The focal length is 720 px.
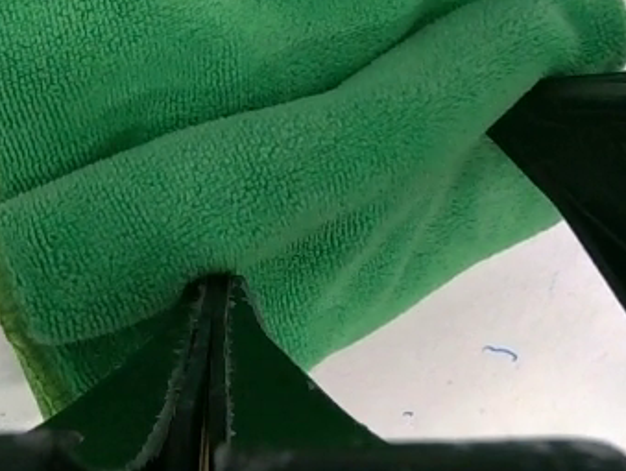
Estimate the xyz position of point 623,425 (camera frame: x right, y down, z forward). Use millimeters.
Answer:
(157, 96, 387)

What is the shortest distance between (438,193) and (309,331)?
0.153 feet

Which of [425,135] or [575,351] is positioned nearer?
[425,135]

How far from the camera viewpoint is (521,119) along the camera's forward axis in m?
0.169

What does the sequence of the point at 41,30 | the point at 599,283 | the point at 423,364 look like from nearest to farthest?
the point at 41,30, the point at 423,364, the point at 599,283

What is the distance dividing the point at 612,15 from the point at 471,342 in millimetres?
140

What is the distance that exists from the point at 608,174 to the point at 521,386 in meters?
0.176

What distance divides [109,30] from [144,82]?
0.042ft

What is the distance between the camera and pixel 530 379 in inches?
12.38

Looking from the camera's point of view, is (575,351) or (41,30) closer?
(41,30)

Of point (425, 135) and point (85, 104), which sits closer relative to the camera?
point (85, 104)

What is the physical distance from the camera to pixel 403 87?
0.155 m

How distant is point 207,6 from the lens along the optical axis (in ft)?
0.455

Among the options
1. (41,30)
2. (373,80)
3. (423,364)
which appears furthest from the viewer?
(423,364)

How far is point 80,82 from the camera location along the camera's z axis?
0.132m

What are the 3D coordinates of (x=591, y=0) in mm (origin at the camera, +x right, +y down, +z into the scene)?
(66, -55, 169)

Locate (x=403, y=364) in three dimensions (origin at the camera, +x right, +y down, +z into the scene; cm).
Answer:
(3.1, 4.5, 26.1)

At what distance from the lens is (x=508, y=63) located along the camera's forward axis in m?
0.161

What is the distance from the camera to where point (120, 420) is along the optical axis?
78mm

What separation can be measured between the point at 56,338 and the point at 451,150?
0.094m

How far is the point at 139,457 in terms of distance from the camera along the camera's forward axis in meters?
0.066

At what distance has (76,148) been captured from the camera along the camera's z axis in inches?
5.46

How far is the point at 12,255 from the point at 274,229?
0.050 m
